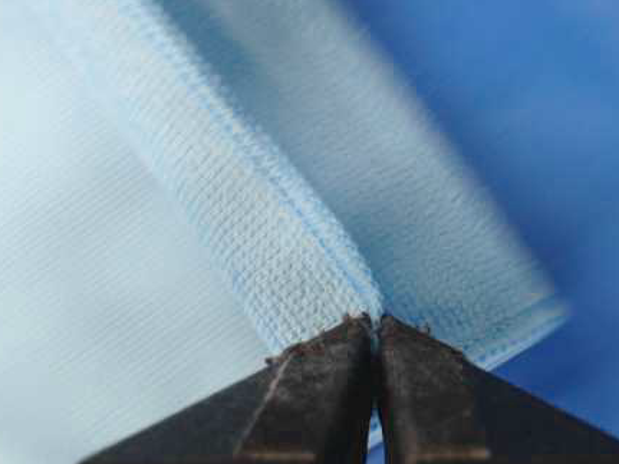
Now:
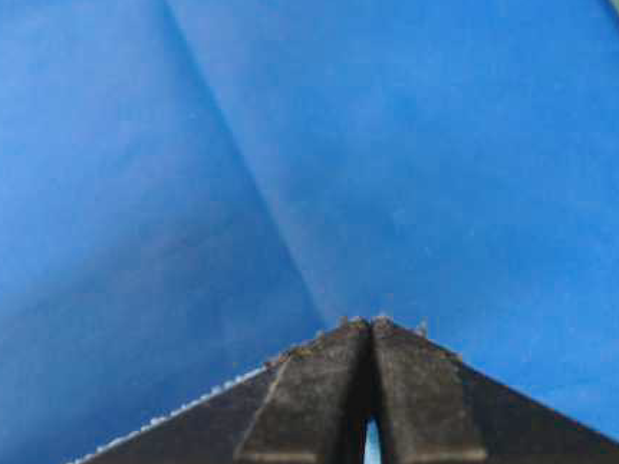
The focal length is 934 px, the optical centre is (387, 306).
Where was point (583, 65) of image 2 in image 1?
out of view
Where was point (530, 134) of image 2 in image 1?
out of view
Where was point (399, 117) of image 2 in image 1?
out of view
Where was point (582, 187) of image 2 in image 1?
out of view
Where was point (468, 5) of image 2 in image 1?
out of view
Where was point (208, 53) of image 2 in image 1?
out of view
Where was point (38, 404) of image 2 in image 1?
out of view
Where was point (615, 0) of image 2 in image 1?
out of view
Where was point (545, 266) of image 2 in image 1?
out of view
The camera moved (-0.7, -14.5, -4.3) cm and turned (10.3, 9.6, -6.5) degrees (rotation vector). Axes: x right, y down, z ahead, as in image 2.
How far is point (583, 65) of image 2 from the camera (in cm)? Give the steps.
Same point in image 1: out of view, so can't triangulate
Depth by eye ≈ 35.7 cm
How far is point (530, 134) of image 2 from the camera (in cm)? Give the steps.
Same point in image 1: out of view, so can't triangulate
Depth by eye ≈ 34.7 cm
